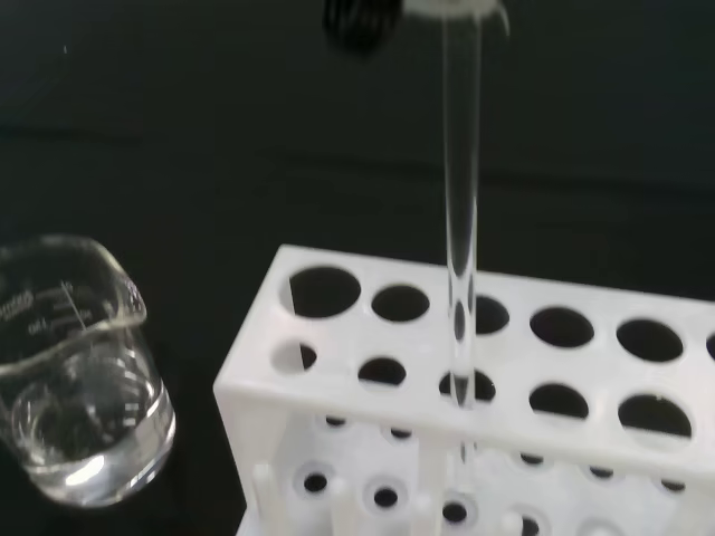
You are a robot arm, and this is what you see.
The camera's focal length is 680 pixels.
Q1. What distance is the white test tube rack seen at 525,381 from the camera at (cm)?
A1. 22.0 cm

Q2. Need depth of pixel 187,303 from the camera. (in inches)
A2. 14.8 in

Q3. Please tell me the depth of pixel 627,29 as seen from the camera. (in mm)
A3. 580 mm

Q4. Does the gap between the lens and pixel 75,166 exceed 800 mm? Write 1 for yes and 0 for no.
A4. 0

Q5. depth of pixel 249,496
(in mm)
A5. 269 mm

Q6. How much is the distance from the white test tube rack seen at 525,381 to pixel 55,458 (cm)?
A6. 18.4 cm

